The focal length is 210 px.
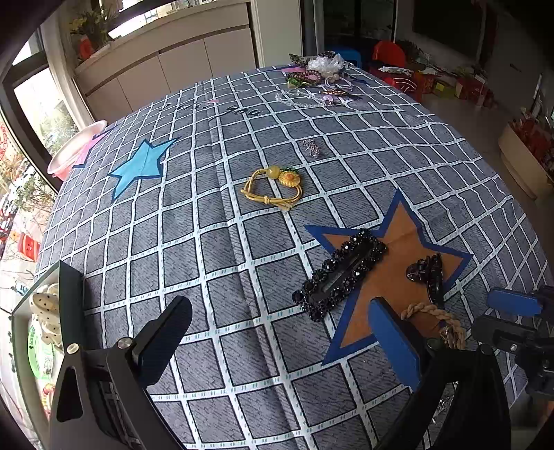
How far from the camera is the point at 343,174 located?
19.9 cm

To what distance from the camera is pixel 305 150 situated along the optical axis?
22.2 cm

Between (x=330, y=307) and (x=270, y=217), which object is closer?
(x=330, y=307)

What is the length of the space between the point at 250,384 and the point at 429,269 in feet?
0.492

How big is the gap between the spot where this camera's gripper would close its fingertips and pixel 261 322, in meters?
0.027

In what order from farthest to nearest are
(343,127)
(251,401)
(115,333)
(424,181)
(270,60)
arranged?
1. (270,60)
2. (343,127)
3. (424,181)
4. (115,333)
5. (251,401)

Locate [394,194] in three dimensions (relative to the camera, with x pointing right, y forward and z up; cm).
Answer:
(11.2, 18.4, 4.1)

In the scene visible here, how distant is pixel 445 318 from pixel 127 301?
259 millimetres

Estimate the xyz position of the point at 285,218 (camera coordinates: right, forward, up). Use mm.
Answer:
(5, 178, 15)

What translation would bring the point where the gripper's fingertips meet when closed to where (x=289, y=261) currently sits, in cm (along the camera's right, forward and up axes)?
(0.8, 2.8, 1.6)

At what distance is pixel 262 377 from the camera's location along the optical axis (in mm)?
118

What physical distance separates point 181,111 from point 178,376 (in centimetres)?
39.9

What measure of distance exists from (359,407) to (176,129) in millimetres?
401

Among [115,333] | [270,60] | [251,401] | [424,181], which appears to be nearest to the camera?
[251,401]

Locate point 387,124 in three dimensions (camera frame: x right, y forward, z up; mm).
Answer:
(156, 249, 163)

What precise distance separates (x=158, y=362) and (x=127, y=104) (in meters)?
1.543

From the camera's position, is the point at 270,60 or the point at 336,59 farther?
the point at 270,60

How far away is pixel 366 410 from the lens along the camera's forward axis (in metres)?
0.099

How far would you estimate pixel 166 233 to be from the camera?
18.0 cm

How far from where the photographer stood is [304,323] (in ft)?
0.444

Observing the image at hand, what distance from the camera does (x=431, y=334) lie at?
0.118 m

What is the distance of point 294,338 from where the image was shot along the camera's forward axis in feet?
0.428

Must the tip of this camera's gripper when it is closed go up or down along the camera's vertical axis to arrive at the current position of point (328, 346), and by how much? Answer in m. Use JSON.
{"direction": "down", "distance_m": 0.038}

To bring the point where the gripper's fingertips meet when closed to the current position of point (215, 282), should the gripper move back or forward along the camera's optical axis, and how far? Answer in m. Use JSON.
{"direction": "forward", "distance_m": 0.021}

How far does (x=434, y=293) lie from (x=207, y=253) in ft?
0.595

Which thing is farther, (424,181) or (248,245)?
(424,181)

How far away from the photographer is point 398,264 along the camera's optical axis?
0.489ft
